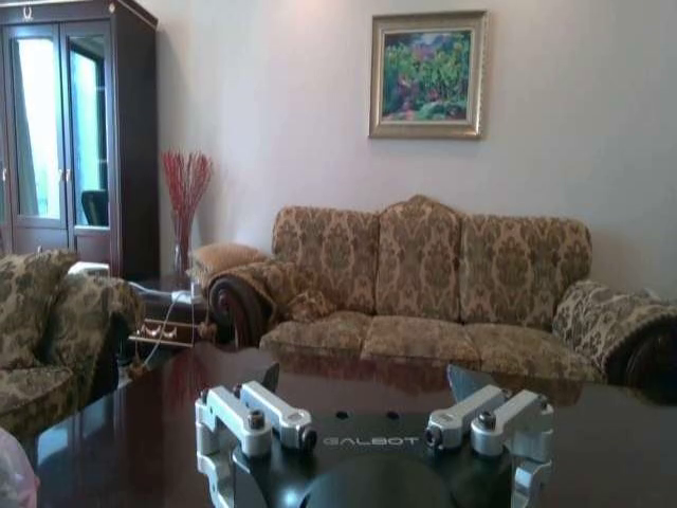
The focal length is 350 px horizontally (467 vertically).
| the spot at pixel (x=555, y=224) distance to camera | 2.11 m. |
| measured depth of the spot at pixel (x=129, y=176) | 2.64 m. |
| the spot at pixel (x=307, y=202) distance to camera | 2.70 m. |
